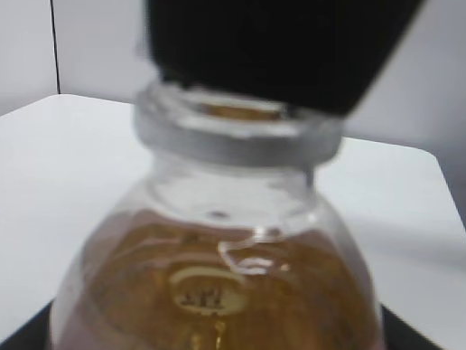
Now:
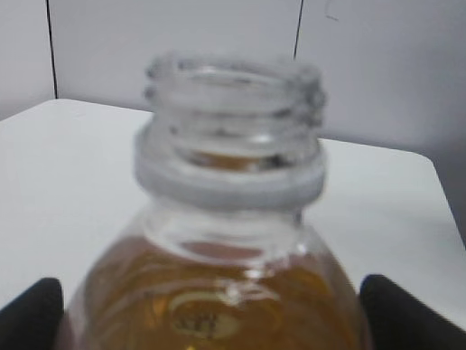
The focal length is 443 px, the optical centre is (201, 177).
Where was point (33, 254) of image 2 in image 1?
[36, 247]
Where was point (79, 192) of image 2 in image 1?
[81, 186]
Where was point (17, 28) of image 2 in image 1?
[20, 23]
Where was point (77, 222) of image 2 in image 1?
[80, 215]
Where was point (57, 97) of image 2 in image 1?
[59, 92]
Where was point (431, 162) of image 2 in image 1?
[434, 158]
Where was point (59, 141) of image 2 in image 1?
[61, 136]
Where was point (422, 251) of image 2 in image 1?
[427, 247]
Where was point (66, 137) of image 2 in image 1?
[68, 132]
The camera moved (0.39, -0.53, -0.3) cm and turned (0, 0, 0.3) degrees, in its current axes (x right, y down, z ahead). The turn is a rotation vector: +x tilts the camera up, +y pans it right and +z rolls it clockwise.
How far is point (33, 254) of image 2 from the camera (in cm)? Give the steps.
Same point in image 1: (36, 247)
Lens distortion: small
Corrected for the turn = (36, 247) rotated by (0, 0, -0.3) degrees = (36, 248)
Shift in y = 248 - 254 = -6 px, too small to triangulate
Depth ~ 34.9 cm
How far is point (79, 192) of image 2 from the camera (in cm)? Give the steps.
Same point in image 1: (81, 186)
Lens distortion: small
Corrected for the turn = (81, 186) rotated by (0, 0, -0.3) degrees = (81, 187)
Shift in y = 187 - 192 = -5 px, too small to triangulate
Depth ~ 43.5 cm
